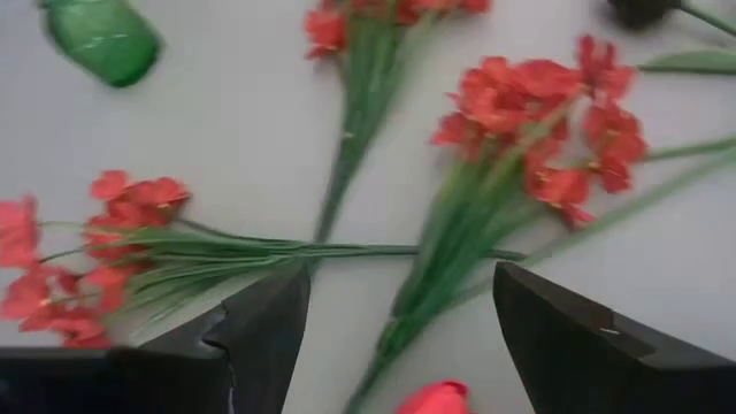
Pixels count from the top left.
Counting only the direction the gripper points, the stem at <714, 22> is ahead of the jaw tips by 13.3 centimeters.
To line the gripper up with the stem at <714, 22>, it needs to move 18.1 centimeters right.
From the end effector fingertips to the round green vase at <104, 35> it is 31.8 centimeters.
